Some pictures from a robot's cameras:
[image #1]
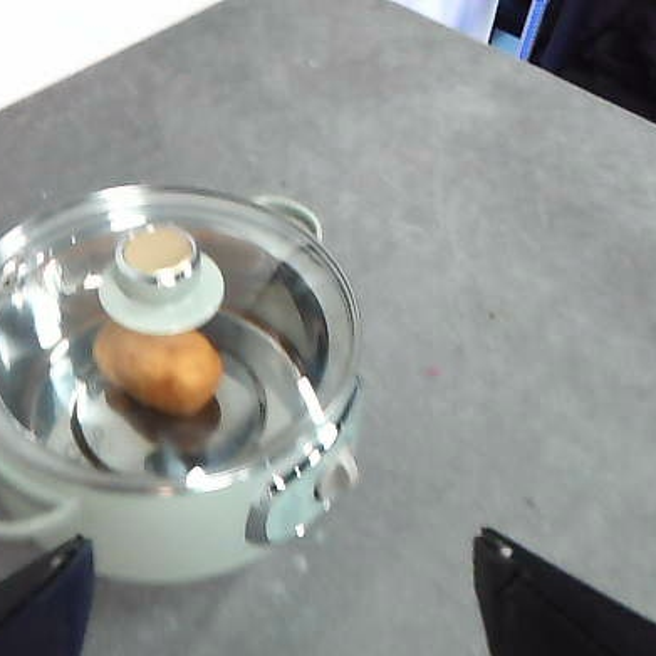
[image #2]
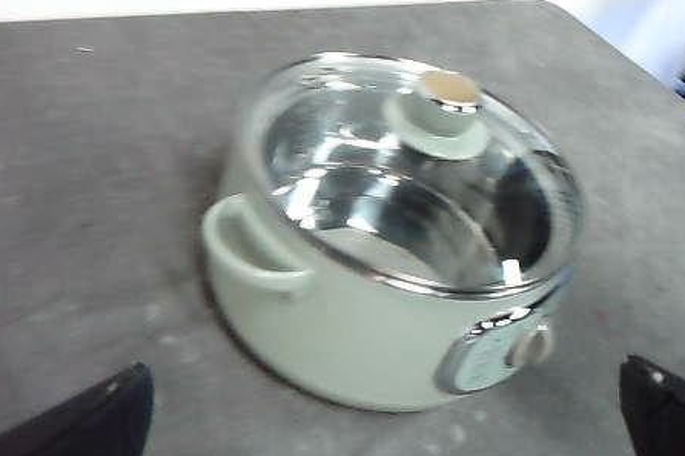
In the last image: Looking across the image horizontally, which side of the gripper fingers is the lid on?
right

